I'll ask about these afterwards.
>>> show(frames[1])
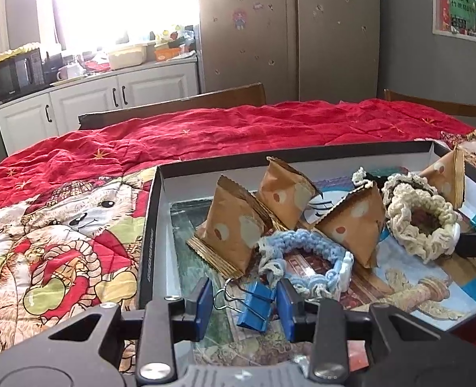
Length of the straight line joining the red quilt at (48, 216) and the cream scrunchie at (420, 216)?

0.357 metres

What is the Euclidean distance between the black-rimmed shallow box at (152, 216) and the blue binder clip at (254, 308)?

0.099 metres

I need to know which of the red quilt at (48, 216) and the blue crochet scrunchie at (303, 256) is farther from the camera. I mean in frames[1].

The red quilt

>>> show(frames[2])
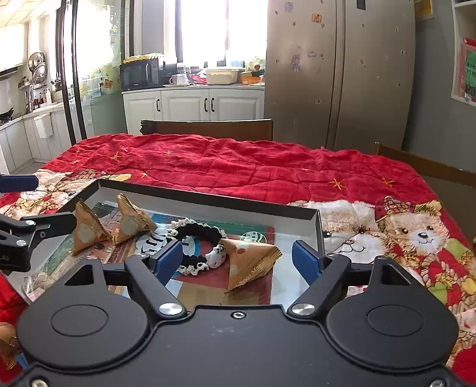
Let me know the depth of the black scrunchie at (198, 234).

0.245 metres

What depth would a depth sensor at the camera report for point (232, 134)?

0.702 metres

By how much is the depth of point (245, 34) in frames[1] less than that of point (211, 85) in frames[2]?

0.460 metres

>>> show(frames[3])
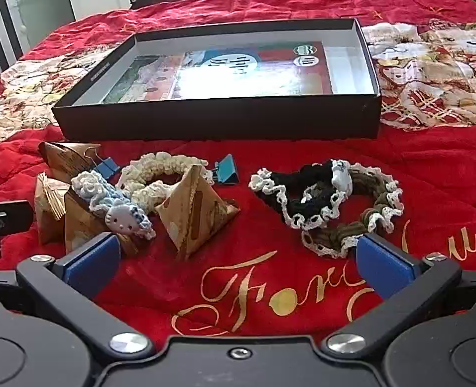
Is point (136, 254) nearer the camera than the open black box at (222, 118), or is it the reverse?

Point (136, 254)

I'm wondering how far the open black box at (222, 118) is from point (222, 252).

0.129 metres

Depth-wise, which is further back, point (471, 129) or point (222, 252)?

Point (471, 129)

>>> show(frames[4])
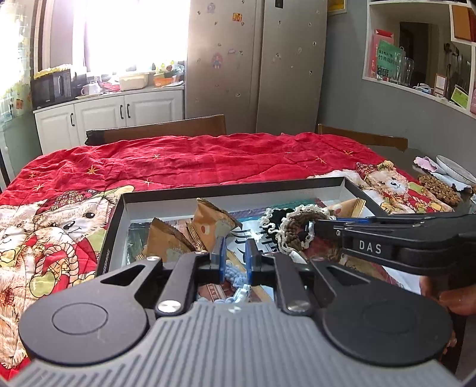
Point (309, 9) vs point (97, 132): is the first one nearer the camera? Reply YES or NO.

NO

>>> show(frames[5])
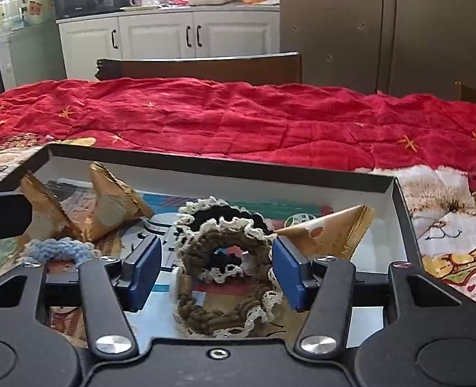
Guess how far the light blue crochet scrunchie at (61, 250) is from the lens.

0.221 metres

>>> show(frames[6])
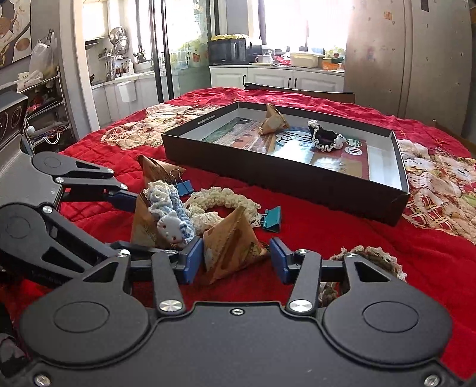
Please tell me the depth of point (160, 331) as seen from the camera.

0.044 metres

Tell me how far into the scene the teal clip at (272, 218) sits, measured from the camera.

0.201 metres

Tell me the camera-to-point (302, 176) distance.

0.217 metres

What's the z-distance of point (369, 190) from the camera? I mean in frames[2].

0.346 metres

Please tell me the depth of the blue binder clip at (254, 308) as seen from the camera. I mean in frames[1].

0.153 metres

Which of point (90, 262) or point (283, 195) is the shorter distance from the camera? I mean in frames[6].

Point (90, 262)

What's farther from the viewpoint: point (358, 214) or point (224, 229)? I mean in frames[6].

Point (358, 214)

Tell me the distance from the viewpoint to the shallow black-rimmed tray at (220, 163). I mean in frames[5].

0.280 metres

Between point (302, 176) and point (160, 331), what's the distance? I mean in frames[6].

0.198 metres

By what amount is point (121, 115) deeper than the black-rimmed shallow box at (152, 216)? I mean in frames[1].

0.465 metres

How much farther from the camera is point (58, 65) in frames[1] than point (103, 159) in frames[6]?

1.214 metres

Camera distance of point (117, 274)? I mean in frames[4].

0.075 metres

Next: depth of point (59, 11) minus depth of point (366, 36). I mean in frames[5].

0.582 metres

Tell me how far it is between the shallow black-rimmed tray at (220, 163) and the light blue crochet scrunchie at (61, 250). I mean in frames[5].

0.140 metres

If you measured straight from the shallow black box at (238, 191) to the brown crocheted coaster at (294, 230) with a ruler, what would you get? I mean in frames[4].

0.092 metres

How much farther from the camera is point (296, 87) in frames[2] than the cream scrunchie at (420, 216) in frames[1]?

0.949 metres

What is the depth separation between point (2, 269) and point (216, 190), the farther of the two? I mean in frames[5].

0.071 metres

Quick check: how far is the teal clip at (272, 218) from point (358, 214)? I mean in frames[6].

0.091 metres

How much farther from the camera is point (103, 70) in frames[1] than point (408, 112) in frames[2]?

0.517 metres

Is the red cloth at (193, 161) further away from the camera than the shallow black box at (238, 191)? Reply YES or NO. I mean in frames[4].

YES

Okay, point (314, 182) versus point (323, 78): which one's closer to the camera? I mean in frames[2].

Point (314, 182)

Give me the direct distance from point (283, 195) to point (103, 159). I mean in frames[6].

0.320 metres

